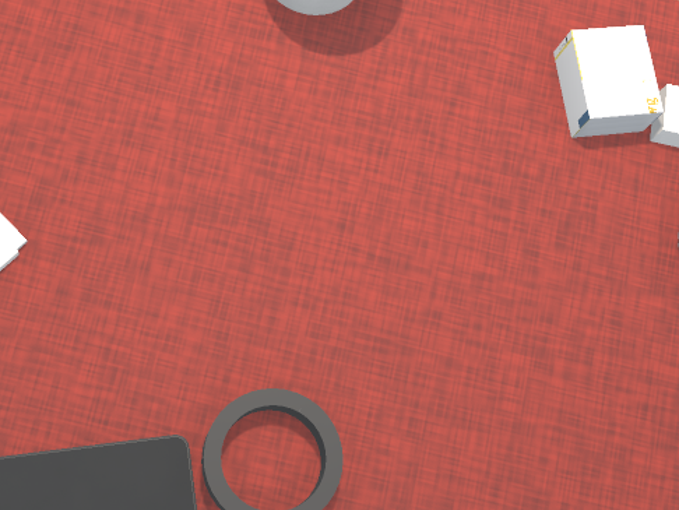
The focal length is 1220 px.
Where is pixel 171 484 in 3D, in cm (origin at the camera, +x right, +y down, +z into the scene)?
(-12.1, 16.4, 87.0)

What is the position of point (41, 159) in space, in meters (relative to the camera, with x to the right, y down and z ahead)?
(-0.228, -0.073, 0.927)

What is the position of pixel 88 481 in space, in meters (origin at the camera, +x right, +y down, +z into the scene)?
(-0.178, 0.161, 0.860)

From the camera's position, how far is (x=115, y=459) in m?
0.868

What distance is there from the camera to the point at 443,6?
1.023m

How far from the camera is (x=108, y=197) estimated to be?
3.045 ft

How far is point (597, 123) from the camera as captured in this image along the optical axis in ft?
3.230

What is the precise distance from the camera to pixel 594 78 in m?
0.980

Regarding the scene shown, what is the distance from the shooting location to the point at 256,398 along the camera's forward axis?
88.1 cm

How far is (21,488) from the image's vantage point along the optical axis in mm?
851

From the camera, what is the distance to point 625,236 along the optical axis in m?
0.994

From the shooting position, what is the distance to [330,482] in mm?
874
